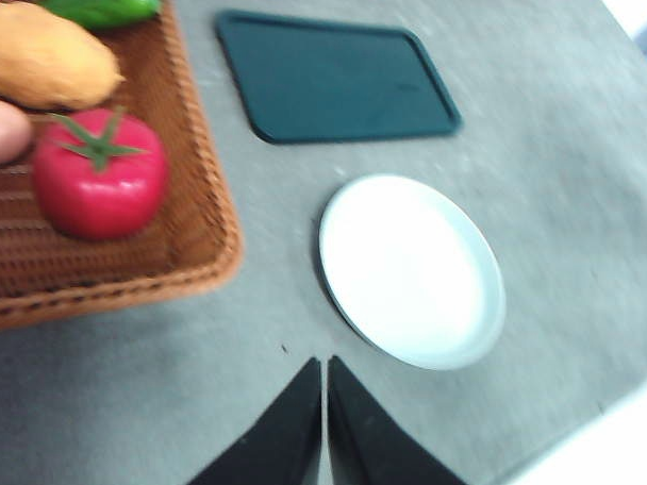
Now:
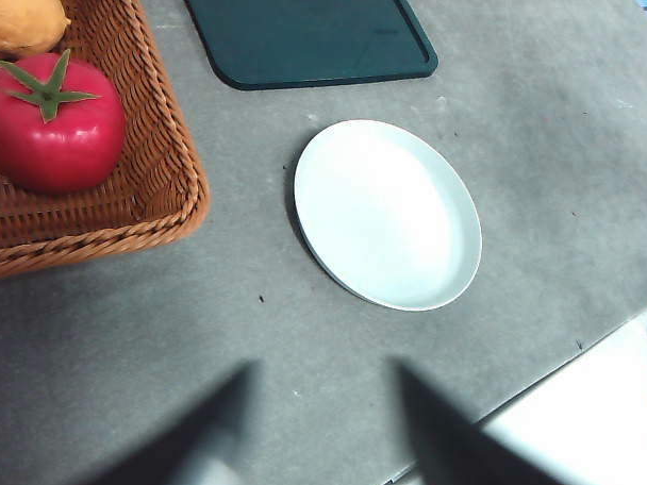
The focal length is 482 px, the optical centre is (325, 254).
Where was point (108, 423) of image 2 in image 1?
[128, 471]
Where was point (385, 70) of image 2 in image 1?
[411, 129]
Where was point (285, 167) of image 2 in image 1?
[313, 219]
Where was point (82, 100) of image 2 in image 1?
[130, 154]
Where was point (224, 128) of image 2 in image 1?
[255, 179]
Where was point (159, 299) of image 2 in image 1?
[185, 346]
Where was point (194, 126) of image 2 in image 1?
[229, 177]
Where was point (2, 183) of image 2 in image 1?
[45, 228]
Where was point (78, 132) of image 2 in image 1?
[124, 184]
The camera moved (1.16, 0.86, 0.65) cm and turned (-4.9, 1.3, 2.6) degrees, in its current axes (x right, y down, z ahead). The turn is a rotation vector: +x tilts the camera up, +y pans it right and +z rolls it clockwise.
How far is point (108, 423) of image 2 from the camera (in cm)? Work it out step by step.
Same point in image 1: (128, 471)
Lens distortion: small
Without the rotation = (128, 471) rotated by (4.9, -1.3, -2.6) degrees = (131, 433)
Parallax in x = 131 - 108 = 23 px
Pixels from centre = 131 - 325 = -194 px
Depth = (focal length * move right - pixels from centre * move ahead) / parallax = (482 * 1.16 - (-194) * 0.65) / 23 = (559.12 - (-126.1)) / 23 = 685.22 / 23 = 29.8 cm
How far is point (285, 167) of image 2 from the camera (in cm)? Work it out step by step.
Same point in image 1: (313, 219)
Lens distortion: small
Without the rotation = (313, 219) rotated by (4.9, -1.3, -2.6) degrees = (299, 178)
Parallax in x = 299 - 285 = 14 px
Pixels from centre = 299 - 325 = -26 px
Depth = (focal length * move right - pixels from centre * move ahead) / parallax = (482 * 1.16 - (-26) * 0.65) / 14 = (559.12 - (-16.9)) / 14 = 576.02 / 14 = 41.1 cm
